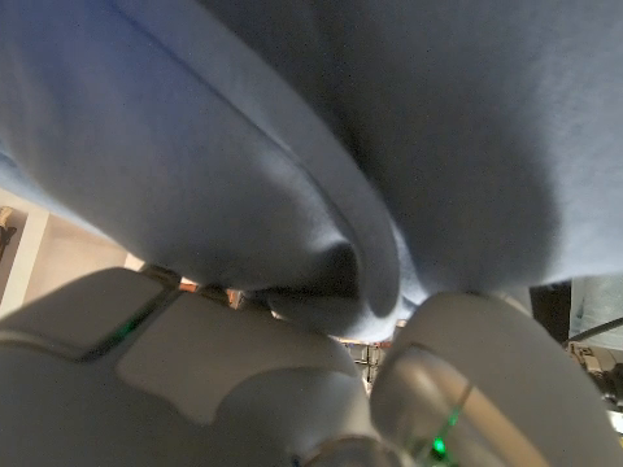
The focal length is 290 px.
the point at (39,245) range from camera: 34.9 cm
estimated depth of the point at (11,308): 33.3 cm
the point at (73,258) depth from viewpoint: 37.3 cm
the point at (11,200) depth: 32.8 cm
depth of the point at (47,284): 35.7 cm
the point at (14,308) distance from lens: 33.5 cm
